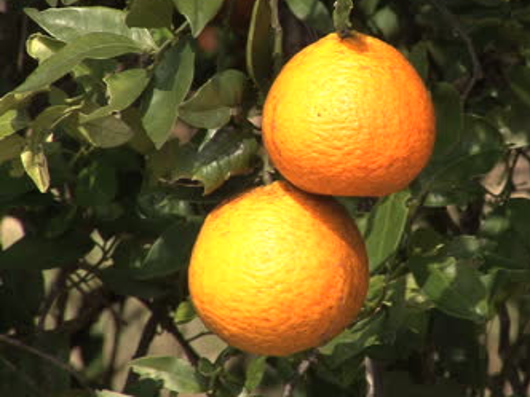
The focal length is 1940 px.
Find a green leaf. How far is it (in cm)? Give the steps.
Position in the image: (88, 24)
Edges: (26, 13), (152, 37)
Span in pixels = √((152 − 26)² + (37 − 13)²) = 128 px
Real span ≈ 5.8 cm
Distance from the camera = focal length × real span / span in pixels = 1940 × 5.8 / 128 = 87.9 cm
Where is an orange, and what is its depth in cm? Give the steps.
Position in the image: (278, 270)
Edges: (190, 286), (366, 257)
Span in pixels = √((366 − 190)² + (286 − 257)²) = 178 px
Real span ≈ 7.5 cm
Distance from the camera = focal length × real span / span in pixels = 1940 × 7.5 / 178 = 81.7 cm
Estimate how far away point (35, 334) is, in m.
1.107
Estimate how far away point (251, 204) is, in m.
0.821
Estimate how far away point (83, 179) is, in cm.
102.5
